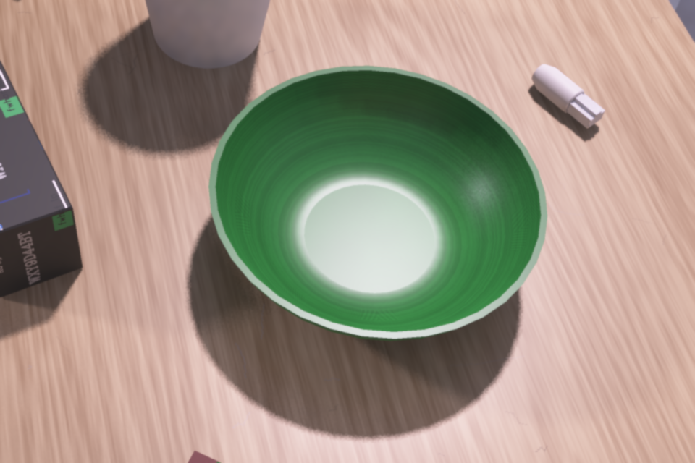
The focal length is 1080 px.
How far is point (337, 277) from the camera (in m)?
0.497
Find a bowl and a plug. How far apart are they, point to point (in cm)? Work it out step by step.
Bowl: at (378, 202), depth ≈ 52.5 cm
Plug: at (567, 95), depth ≈ 56.8 cm
Difference in the image plane ≈ 11.6 cm
Depth difference = 56.8 - 52.5 = 4.3 cm
Total distance = sqrt(difference in the image plane^2 + depth difference^2) = sqrt(11.6^2 + 4.3^2) = 12.4 cm
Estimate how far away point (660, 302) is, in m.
0.514
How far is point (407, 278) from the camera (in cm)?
50.1
